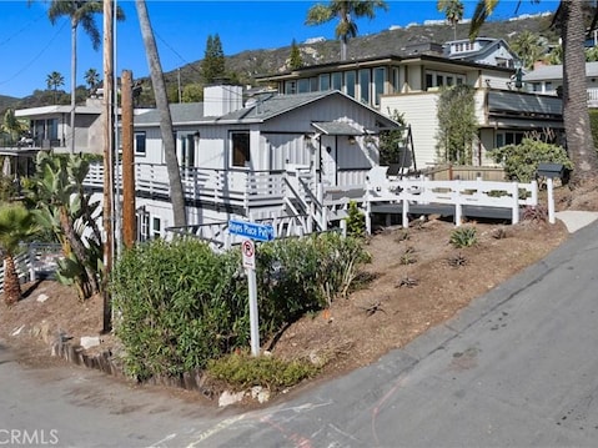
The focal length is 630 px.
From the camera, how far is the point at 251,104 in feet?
75.4

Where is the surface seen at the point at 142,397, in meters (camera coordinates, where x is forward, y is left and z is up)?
(10.21, 2.54, -2.82)

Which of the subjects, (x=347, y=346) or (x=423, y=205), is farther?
(x=423, y=205)

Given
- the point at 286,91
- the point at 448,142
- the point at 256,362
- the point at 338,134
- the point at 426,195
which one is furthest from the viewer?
the point at 286,91

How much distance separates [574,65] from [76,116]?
3704 centimetres

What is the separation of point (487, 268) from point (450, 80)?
22454mm

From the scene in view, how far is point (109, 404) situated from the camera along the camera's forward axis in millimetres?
10191

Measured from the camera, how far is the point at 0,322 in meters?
18.5

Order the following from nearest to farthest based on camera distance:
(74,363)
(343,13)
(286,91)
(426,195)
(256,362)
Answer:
(256,362), (74,363), (426,195), (286,91), (343,13)

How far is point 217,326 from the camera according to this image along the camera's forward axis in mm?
10012

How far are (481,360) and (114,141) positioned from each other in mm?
9463

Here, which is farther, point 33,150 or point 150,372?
point 33,150

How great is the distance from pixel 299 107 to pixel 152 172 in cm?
573

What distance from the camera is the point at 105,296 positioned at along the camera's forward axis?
15.1 m

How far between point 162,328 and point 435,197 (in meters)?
9.56

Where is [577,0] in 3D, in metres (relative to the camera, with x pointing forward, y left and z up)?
(18.38, -7.98, 6.41)

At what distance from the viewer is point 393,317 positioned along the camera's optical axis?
10.6 metres

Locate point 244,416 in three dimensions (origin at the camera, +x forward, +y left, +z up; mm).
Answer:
(8505, 742, -2594)

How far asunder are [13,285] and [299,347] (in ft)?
43.4

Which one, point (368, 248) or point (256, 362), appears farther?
point (368, 248)

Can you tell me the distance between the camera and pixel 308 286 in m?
11.5

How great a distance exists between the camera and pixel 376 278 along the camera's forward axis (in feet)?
41.7

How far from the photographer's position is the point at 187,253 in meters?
10.1
